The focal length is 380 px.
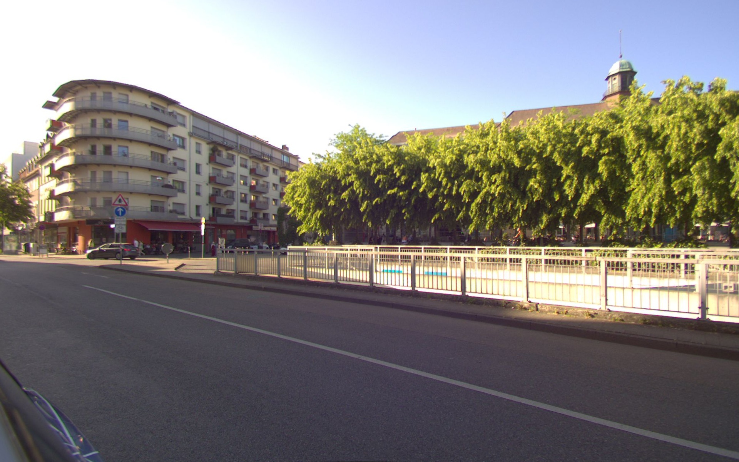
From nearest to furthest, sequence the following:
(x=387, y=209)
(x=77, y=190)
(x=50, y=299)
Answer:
(x=50, y=299)
(x=387, y=209)
(x=77, y=190)

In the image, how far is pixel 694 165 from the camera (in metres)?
13.8

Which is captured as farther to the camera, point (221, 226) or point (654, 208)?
point (221, 226)

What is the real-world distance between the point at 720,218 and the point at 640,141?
429 cm

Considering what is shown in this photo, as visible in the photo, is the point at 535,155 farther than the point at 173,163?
No

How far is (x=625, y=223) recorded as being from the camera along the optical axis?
1610 cm

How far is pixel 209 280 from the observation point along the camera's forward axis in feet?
47.6

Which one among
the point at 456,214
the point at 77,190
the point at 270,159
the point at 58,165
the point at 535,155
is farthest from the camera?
the point at 270,159

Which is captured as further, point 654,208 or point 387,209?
point 387,209

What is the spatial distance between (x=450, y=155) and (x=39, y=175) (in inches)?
2575

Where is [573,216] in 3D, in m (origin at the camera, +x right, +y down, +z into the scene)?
(9.51, -0.57, 17.42)

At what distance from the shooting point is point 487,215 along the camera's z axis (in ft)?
66.5

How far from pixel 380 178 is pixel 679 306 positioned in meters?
16.0

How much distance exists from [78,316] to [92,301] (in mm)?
2440

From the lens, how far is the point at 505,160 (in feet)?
63.4

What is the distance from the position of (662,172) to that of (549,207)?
4.53 meters

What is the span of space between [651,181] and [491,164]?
642 cm

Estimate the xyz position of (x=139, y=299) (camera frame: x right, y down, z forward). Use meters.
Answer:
(-5.87, 1.78, 10.08)

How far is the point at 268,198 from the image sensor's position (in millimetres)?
69808

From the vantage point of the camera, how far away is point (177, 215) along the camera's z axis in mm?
48955

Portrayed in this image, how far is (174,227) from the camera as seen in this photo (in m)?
47.1

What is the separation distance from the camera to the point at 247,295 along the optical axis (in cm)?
1099

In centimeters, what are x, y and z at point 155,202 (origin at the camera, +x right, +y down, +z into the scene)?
(-2465, -316, 4537)
